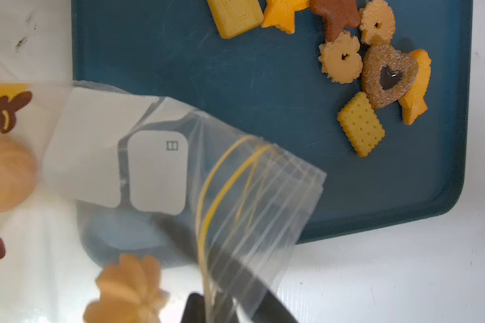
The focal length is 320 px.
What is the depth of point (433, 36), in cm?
31.8
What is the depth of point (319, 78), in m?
0.264
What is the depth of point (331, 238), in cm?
28.6
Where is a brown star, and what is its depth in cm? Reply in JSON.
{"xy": [334, 6], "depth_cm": 24.5}
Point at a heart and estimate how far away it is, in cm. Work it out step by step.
Pixel: (389, 70)
Edges: (374, 44), (401, 97)
Apparent span = sqrt((401 - 374)^2 + (97 - 44)^2) = 59 px
Physical span ≈ 4.9 cm
Depth = focal length * physical span / apparent span = 320 * 4.9 / 59 = 26.6 cm
